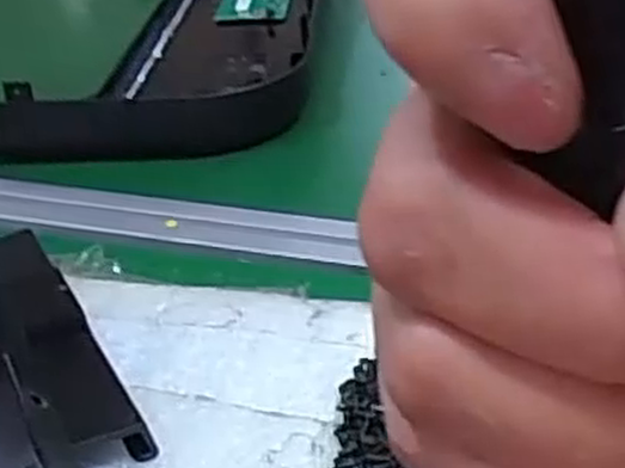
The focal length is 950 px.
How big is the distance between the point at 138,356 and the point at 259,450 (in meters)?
0.078

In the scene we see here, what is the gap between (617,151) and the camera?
0.401 feet

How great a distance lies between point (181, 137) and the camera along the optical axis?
0.579 meters

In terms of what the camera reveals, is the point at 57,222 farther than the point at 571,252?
Yes

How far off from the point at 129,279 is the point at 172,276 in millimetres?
21

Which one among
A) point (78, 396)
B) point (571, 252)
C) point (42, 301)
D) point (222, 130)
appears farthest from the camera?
point (222, 130)

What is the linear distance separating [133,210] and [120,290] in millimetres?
85

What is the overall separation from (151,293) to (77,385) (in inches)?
4.02

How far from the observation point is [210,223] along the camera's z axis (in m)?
0.507

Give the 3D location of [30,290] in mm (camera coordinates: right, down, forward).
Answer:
(-114, 23, 389)

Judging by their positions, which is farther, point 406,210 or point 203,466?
point 203,466

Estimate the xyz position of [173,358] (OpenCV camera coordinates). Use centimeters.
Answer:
(-5.7, 5.1, 39.4)

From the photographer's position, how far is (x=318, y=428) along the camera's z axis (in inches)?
14.01

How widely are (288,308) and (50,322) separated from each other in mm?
104

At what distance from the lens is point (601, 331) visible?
3.99 inches

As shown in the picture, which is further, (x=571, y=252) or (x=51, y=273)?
(x=51, y=273)

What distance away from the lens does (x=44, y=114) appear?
0.562 metres

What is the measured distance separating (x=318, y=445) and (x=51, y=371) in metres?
0.099

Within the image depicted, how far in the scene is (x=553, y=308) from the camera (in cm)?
10.3

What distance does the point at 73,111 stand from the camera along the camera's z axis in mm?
561

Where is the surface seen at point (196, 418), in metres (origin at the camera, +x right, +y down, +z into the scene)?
(-0.044, 0.070, 0.364)

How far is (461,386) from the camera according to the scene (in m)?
0.114

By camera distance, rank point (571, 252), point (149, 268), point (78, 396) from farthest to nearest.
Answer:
point (149, 268) → point (78, 396) → point (571, 252)
